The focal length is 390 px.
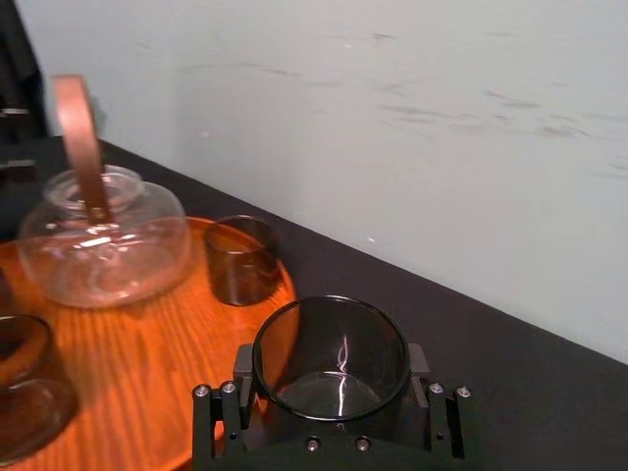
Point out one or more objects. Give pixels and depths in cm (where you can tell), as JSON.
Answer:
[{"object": "tray", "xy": [148, 354], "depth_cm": 30.1}, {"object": "glass", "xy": [333, 358]}]

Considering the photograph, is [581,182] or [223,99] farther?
[223,99]

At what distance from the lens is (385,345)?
18.4 centimetres

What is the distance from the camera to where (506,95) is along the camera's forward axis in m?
0.301

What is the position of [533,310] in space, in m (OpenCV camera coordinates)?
(0.198, 0.063, 0.350)

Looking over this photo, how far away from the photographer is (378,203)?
41.8cm

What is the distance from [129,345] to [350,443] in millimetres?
247

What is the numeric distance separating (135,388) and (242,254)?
0.127m

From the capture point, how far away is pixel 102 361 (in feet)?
0.961

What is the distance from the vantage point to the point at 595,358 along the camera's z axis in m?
0.311

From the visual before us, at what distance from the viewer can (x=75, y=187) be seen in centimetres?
33.6

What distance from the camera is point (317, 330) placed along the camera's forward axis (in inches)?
7.71

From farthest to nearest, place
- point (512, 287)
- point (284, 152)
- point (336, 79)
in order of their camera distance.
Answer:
point (284, 152) > point (336, 79) > point (512, 287)

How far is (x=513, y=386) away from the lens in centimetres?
28.7

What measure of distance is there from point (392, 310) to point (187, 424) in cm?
19.6

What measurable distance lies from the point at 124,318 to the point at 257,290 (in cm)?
11.8

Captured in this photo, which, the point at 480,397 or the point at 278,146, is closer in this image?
the point at 480,397

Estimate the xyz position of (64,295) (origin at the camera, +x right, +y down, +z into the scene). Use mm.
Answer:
(-213, 46, 324)
